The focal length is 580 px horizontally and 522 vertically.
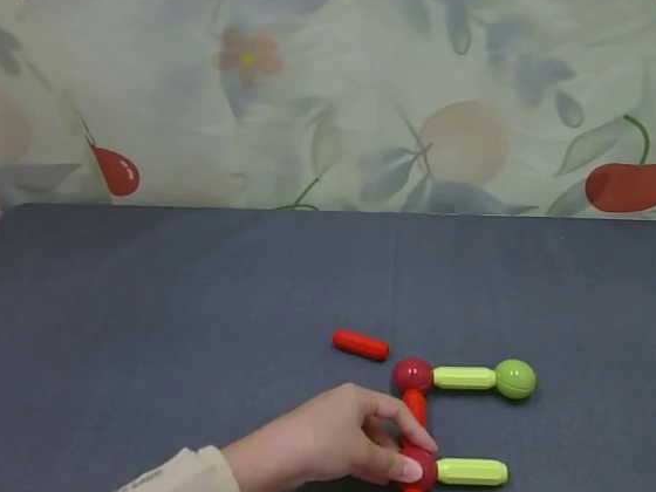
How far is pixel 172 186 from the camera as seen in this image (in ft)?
2.37

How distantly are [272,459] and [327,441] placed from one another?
0.04 meters

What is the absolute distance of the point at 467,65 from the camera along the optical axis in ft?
1.90

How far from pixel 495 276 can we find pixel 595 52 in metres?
0.26

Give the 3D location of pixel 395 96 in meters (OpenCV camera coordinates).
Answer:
(0.073, -0.177, 0.608)

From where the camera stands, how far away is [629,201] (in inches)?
25.87

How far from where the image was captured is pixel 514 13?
529 mm

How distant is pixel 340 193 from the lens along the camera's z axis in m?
0.72

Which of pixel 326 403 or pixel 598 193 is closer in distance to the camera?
pixel 326 403

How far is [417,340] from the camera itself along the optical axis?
554 mm

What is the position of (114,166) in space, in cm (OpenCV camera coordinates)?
(-25.4, -10.6, 69.7)

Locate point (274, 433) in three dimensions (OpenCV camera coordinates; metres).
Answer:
(-0.033, 0.130, 0.380)

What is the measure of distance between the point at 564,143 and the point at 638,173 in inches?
3.77

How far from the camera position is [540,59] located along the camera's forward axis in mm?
550

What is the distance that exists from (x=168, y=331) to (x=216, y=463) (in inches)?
9.42

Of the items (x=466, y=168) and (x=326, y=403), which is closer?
(x=326, y=403)

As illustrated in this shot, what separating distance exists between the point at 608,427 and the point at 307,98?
1.473 ft

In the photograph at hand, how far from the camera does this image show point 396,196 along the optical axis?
0.71 meters

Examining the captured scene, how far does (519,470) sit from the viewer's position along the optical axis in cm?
45.9

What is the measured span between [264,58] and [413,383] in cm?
38.5
